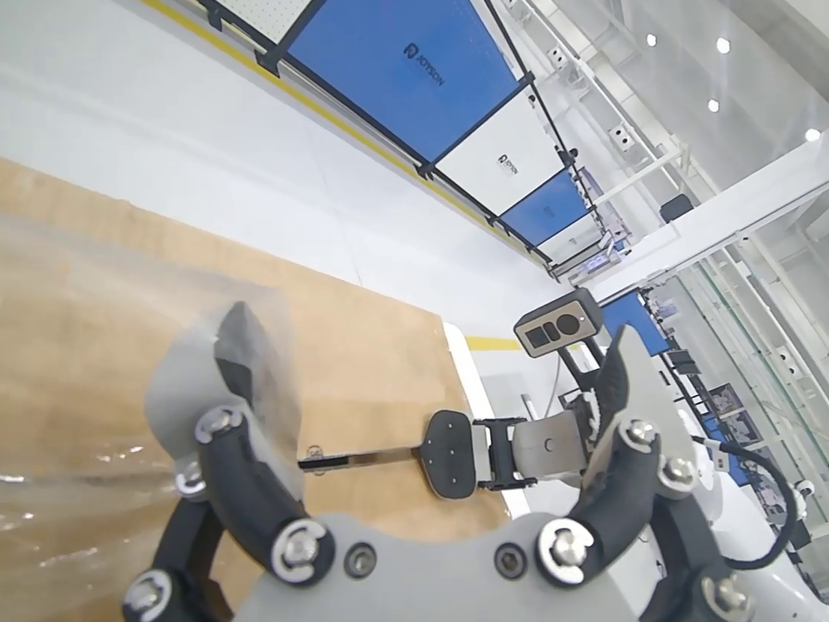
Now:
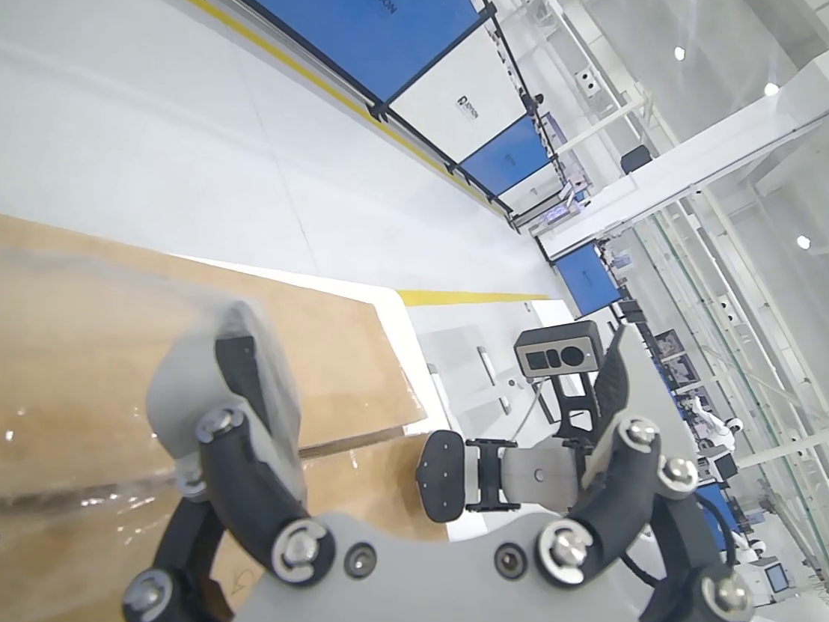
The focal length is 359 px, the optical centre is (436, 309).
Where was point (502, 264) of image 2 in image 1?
hidden
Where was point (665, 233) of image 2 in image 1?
[713, 282]
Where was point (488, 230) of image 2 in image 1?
[528, 278]
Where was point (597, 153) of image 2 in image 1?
[635, 204]
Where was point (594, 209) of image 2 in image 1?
[635, 258]
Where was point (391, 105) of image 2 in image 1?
[437, 165]
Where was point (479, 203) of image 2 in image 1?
[519, 254]
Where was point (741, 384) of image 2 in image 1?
[808, 444]
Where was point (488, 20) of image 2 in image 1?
[527, 87]
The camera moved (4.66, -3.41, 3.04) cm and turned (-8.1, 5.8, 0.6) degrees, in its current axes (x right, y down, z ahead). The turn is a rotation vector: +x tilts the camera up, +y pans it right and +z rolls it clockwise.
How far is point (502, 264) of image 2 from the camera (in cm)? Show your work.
Match in image 1: hidden, so can't triangulate
Depth ≈ 407.8 cm
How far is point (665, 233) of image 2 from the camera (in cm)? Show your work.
Match in image 1: (713, 282)
Lens distortion: too large to triangulate
Depth ≈ 605.4 cm
